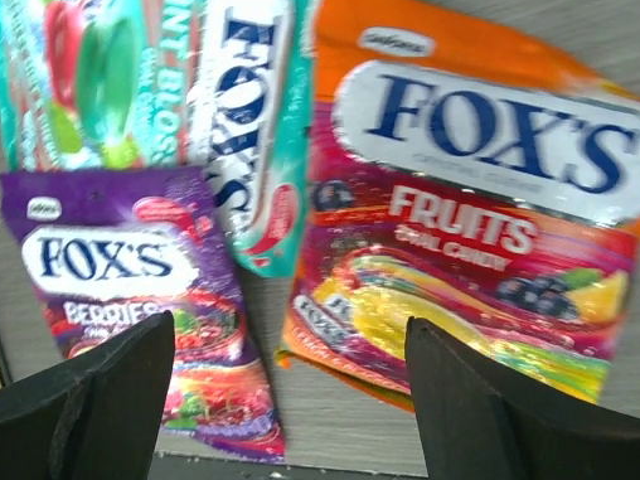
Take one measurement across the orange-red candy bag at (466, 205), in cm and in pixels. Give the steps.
Physical span ≈ 14.2 cm
Endpoints: (400, 406), (524, 35)
Span in pixels = √((524 − 400)² + (406 − 35)²) = 391 px
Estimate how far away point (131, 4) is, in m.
0.185
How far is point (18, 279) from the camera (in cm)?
32.3
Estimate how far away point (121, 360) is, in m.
0.105
